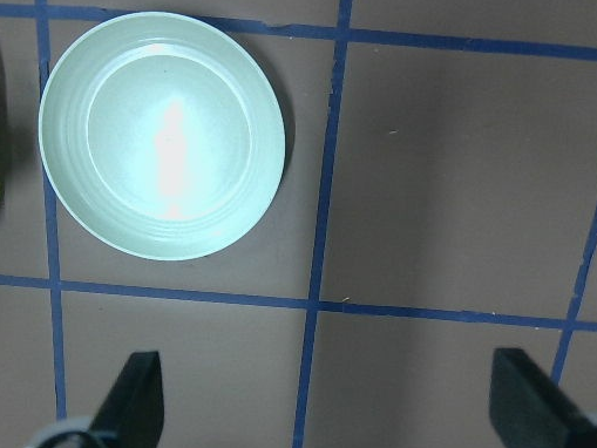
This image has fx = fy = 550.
Between the point at (344, 286) and the point at (237, 129), how far is it in centimetres? Round it. Say it as you would aloud.
Answer: seventeen centimetres
the camera and the point at (511, 307) more than 30 centimetres apart?
Answer: yes
Give me the depth of the point at (355, 123). [centimetres] Round it. Say it as you would aloud.
Answer: forty-five centimetres
